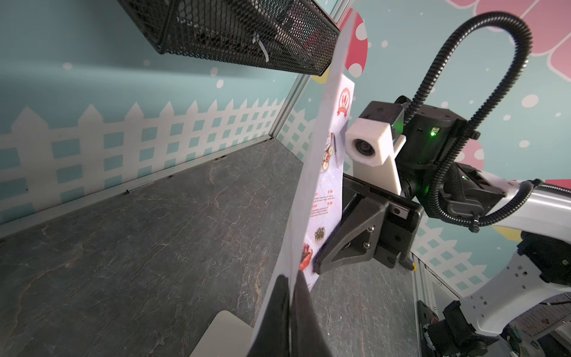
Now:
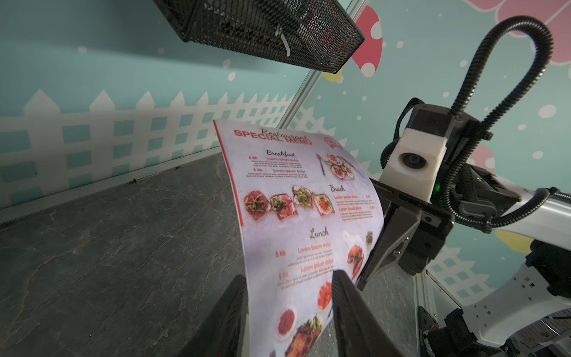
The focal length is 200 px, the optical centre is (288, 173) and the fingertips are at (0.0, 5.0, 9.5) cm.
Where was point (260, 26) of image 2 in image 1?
[236, 34]
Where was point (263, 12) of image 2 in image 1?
[238, 21]
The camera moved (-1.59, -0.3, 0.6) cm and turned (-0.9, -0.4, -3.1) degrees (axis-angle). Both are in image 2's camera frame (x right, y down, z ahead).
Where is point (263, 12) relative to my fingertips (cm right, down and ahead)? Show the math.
Match in image 1: (238, 21)
Lens distortion: small
With the camera's turn undone = (238, 21) rotated by (0.9, 0.4, 3.1) degrees = (247, 14)
Shift in x = 247 - 263 = -16 px
Pixels from centre = 247 - 288 = -41 px
Depth = (focal length * move right - pixels from centre * move ahead) / shift = (200 * (-1.59) - (-41) * 0.6) / (-16) = (-318 - (-24.6)) / (-16) = -293.4 / (-16) = 18.3 cm
Right of the camera ≈ -2.2 cm
Down from the camera ≈ -13.8 cm
Offset = (right, down, depth) - fingertips = (-2.2, -13.8, 18.3) - (0.0, 5.0, 9.5) = (-2.2, -18.8, 8.8) cm
If I closed now, would that point be between the fingertips? no
